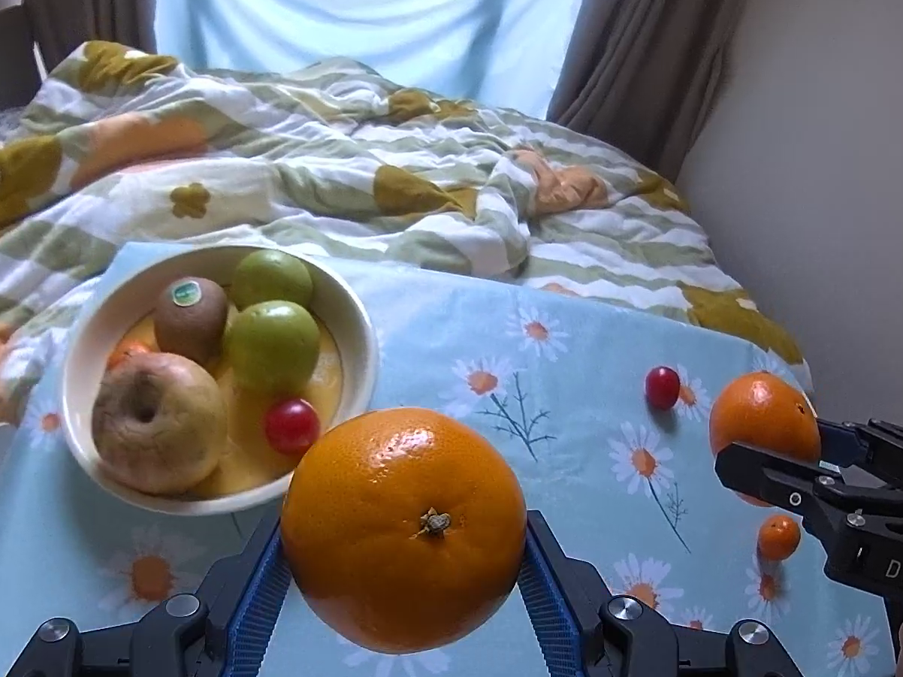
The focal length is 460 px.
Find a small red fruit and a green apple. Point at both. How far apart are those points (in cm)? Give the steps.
Small red fruit: pixel (289, 422), depth ≈ 24.0 cm
Green apple: pixel (273, 340), depth ≈ 24.3 cm
Difference in the image plane ≈ 4.5 cm
Depth difference = 24.3 - 24.0 = 0.3 cm
Straight-line distance = √(difference in the image plane² + depth difference²) = √(4.5² + 0.3²) = 4.5 cm
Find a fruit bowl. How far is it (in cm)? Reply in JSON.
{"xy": [101, 327], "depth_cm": 26.0}
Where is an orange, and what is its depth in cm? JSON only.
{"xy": [402, 527], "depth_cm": 8.4}
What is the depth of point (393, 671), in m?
0.206
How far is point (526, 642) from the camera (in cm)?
22.3
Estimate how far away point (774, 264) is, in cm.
79.7
